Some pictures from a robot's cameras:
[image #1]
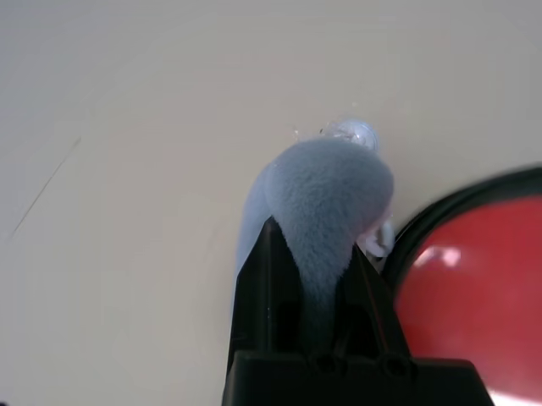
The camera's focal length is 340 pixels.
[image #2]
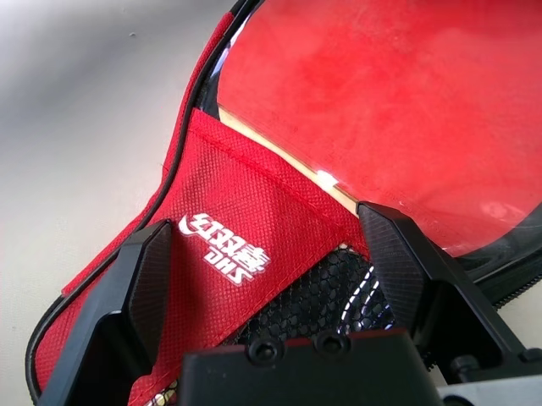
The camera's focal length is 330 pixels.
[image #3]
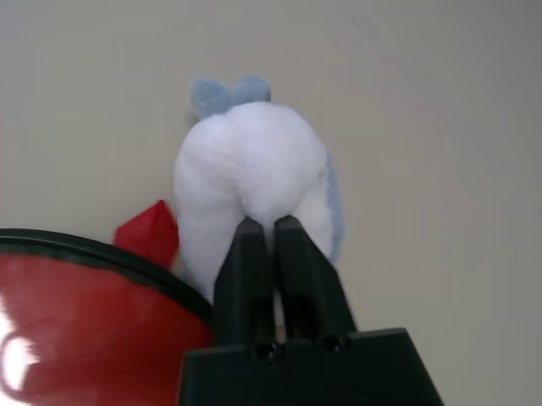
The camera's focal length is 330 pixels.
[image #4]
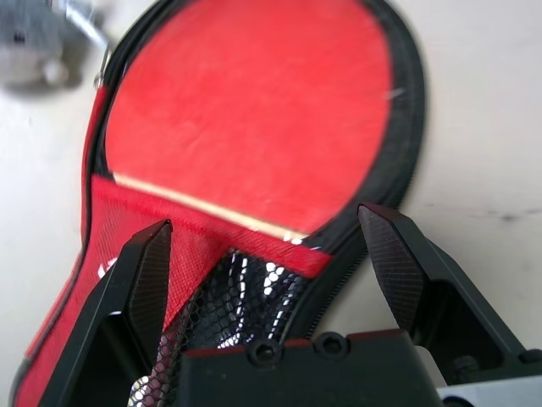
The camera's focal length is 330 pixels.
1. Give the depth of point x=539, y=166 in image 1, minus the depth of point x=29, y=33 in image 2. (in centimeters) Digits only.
-3.1
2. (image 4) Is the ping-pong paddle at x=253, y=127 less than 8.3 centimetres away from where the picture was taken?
No
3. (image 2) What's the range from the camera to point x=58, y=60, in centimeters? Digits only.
18.2
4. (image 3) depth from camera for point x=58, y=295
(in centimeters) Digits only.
13.0
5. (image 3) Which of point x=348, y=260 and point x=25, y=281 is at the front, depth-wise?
point x=25, y=281
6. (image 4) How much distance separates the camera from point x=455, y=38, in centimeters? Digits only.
18.6
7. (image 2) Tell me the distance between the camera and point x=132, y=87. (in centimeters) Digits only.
17.5
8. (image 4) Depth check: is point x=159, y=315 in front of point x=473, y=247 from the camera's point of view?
Yes
